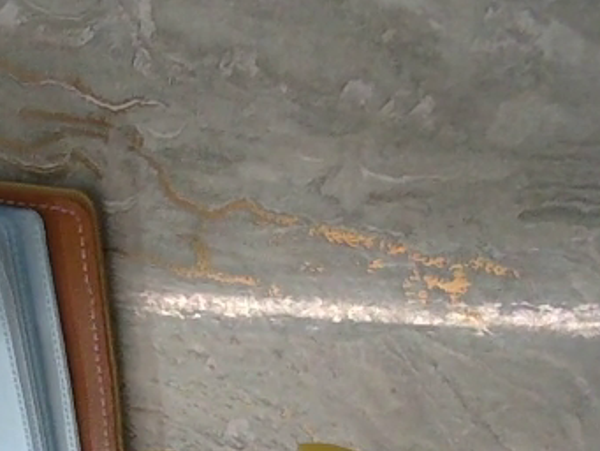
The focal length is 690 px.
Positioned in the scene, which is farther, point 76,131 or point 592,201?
point 76,131

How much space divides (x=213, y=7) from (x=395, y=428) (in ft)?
0.30

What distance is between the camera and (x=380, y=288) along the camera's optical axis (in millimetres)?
135

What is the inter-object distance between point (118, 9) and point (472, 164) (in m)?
0.07

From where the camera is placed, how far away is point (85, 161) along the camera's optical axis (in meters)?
0.14

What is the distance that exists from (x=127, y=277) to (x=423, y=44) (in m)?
0.08

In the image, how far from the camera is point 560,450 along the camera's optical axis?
13.8cm

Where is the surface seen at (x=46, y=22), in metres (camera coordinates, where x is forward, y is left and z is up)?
(0.134, 0.051, 0.041)

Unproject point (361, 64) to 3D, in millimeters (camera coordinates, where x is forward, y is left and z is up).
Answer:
(120, -10, 28)

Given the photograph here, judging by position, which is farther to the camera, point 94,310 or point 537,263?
point 94,310

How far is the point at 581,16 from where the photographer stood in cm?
10.8

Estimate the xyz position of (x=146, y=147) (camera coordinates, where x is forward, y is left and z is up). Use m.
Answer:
(0.138, 0.031, 0.016)

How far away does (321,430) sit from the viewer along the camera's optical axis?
153 millimetres

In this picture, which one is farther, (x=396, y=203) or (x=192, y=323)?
(x=192, y=323)

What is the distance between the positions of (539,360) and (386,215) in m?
0.04

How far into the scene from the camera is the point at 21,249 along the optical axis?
14.6 cm

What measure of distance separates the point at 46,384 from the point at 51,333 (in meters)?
0.01

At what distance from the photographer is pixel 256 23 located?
4.83 inches

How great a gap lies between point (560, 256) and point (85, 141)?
0.10 m

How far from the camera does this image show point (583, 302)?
0.12 metres

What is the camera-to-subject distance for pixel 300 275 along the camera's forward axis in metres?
0.14
